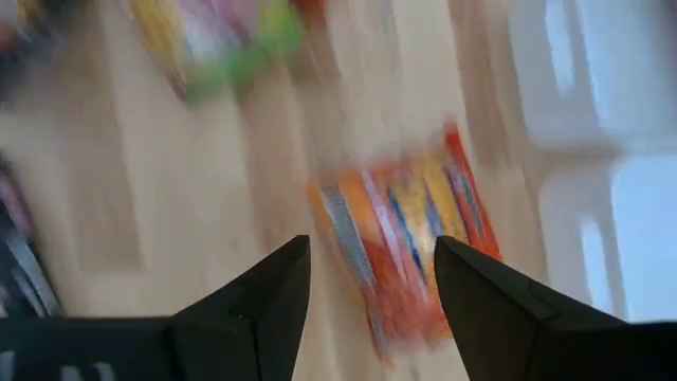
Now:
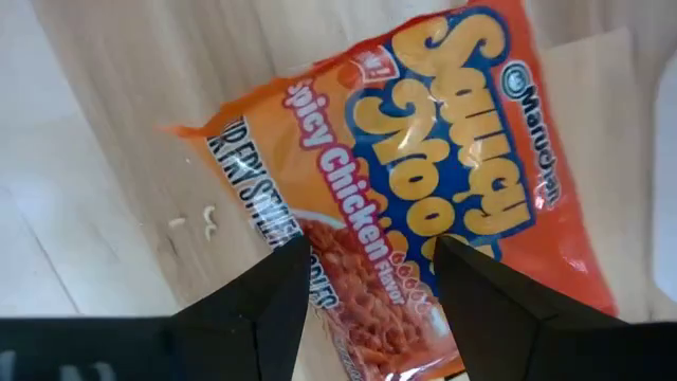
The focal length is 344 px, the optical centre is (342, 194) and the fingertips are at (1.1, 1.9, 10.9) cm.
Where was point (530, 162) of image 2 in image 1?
[469, 219]
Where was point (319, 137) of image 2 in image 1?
[376, 201]
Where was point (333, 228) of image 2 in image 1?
[378, 245]
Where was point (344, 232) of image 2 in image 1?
[383, 248]
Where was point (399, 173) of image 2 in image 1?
[411, 221]
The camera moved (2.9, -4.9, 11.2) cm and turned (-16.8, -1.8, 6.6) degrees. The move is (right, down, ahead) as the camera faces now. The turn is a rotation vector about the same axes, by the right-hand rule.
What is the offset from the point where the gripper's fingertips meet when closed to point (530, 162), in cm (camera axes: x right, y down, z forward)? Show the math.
Same point in image 1: (469, 219)
Lens distortion: small
Corrected for the turn = (469, 219) rotated by (16.8, 1.8, -6.6) degrees = (481, 100)
Shift in y = 100 - 162 = -62 px
Pixels from centre = 100 - 194 = -94 px
Depth = (focal length · move down - pixels from centre · move ahead) / shift = (344 · (-4.9) - (-94) · 11.2) / (-62) = (-1685.6 - (-1052.8)) / (-62) = -632.8 / (-62) = 10.2 cm
Right of the camera = (x - centre x) · depth / focal length = (530 - 342) · 10.2 / 344 = 5.6 cm
Down from the camera = (y - centre y) · depth / focal length = (162 - 194) · 10.2 / 344 = -0.9 cm
From the fingertips = (right, down, depth) - fingertips = (5.6, -0.9, 10.2) - (1.1, 1.9, 10.9) = (4.5, -2.8, -0.7) cm
Would closing now pinch that exact spot? no
